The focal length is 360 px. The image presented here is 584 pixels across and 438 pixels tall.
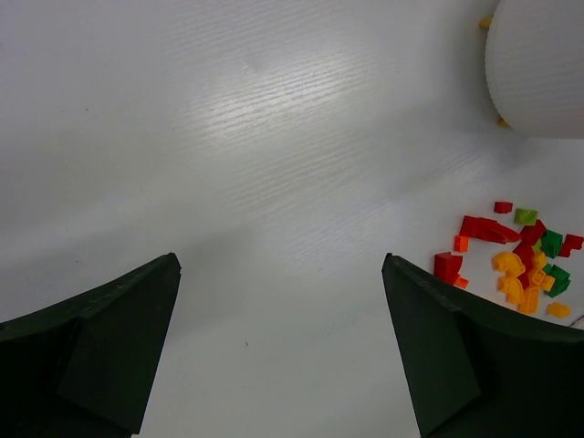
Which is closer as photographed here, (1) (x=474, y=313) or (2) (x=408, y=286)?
(1) (x=474, y=313)

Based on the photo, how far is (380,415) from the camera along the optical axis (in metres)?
0.34

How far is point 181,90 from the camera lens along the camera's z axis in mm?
224

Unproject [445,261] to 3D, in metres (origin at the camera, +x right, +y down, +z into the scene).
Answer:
(0.136, 0.039, 0.324)

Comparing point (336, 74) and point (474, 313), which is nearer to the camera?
point (474, 313)

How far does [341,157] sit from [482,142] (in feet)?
0.49

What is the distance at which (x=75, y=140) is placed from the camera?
207 mm

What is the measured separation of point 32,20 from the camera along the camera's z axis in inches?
7.47

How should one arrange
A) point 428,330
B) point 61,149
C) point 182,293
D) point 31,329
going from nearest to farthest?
point 31,329 → point 428,330 → point 61,149 → point 182,293

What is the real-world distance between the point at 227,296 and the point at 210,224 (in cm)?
5.6

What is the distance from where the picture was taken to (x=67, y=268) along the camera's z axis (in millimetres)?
218

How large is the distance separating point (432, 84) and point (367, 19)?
0.08 meters

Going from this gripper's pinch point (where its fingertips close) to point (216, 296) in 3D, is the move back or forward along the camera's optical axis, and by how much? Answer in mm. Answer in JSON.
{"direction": "forward", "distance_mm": 108}

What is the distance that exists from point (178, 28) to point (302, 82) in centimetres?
8.7

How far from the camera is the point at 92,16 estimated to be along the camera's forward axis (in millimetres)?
199

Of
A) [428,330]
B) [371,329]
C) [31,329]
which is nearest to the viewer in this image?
[31,329]

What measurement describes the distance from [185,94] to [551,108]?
0.26m

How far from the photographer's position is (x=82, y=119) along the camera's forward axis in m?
0.21

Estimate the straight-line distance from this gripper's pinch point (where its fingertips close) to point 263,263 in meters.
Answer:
0.12

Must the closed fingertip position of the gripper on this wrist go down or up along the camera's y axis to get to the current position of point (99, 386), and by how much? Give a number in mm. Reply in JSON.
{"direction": "down", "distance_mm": 24}

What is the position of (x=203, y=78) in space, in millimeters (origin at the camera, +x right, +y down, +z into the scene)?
(-59, -89, 228)

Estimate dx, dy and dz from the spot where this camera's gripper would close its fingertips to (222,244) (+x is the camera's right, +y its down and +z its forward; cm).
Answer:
(-4.5, -0.1, 10.3)

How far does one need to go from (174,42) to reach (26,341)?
0.661 ft

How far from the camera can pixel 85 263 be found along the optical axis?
22.1cm

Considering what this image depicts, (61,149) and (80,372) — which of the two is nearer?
(80,372)

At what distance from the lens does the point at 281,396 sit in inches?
11.63

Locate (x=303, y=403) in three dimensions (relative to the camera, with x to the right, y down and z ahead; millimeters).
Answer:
(7, 159, 306)
